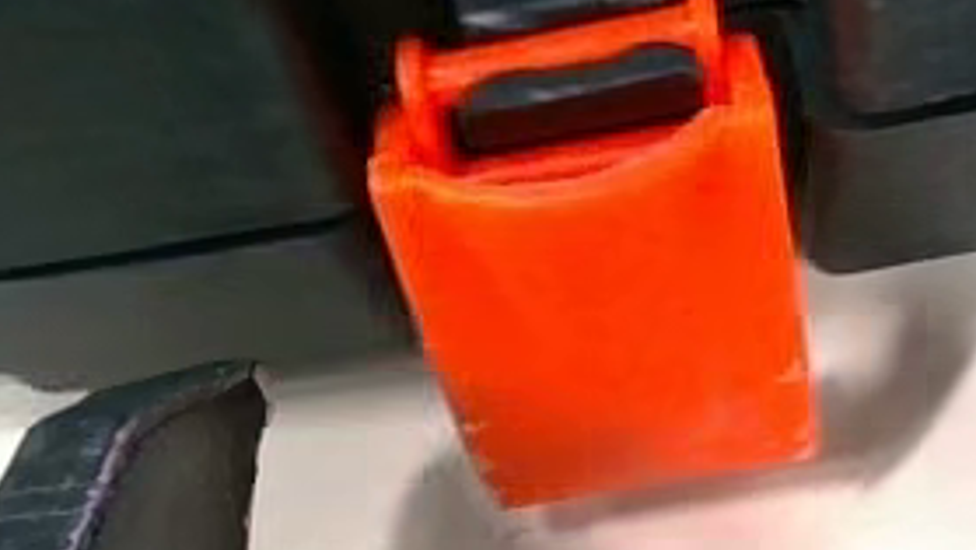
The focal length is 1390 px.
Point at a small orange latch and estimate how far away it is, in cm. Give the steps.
Position in the image: (592, 282)
Edges: (404, 294), (791, 214)
Size in the image = sqrt((791 - 404)**2 + (294 - 214)**2) = 395 px
Real size ~ 2.7 cm
Distance = focal length * real size / size in the image = 1390 * 2.7 / 395 = 9.5 cm
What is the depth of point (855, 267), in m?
0.12
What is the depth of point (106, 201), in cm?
9.9
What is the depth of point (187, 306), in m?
0.11
